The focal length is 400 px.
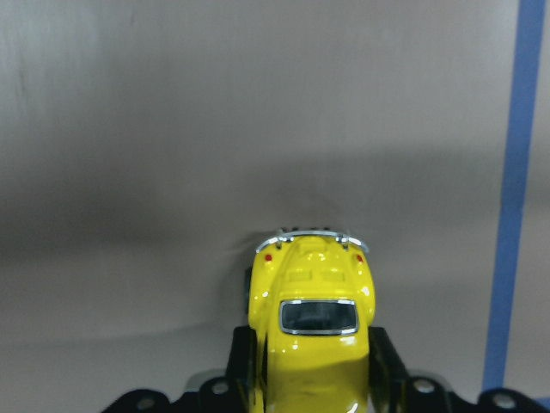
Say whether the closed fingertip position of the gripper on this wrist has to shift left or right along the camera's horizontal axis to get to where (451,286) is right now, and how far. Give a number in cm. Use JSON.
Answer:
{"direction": "right", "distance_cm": 6.5}

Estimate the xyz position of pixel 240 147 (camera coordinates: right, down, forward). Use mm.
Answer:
(-15, -23, 155)

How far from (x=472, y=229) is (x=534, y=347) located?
0.238 ft

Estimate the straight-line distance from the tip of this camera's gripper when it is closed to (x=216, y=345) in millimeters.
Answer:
42

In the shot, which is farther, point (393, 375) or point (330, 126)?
point (330, 126)

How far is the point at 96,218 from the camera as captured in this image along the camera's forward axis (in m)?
0.163

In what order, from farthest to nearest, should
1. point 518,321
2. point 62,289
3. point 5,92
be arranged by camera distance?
1. point 518,321
2. point 62,289
3. point 5,92

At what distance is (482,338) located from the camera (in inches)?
7.39

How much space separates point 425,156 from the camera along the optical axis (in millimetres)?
163

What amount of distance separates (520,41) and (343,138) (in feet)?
0.263

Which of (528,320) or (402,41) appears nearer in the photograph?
(402,41)

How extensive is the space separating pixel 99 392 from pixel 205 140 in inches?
4.78

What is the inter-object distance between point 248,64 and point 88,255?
0.102 metres

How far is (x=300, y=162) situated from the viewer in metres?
0.158

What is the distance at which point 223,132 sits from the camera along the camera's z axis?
15.3cm

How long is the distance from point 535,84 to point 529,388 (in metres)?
0.147

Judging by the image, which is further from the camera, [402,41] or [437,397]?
[402,41]

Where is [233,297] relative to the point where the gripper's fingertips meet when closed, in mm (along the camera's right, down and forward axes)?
(-32, -19, 13)

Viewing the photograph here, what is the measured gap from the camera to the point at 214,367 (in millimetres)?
177

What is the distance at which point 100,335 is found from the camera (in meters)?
0.171

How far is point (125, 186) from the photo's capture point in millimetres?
160

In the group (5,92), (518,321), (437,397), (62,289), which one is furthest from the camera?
(518,321)

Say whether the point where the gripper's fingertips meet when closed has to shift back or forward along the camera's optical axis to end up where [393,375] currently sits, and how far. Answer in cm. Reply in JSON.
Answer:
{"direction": "back", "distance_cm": 4.4}

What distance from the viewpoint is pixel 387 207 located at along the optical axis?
0.541ft

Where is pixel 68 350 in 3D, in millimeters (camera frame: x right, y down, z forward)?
(-91, 62, 171)

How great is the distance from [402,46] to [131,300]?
151 millimetres

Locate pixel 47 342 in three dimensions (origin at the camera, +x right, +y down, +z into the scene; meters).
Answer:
(-0.099, 0.058, 0.169)
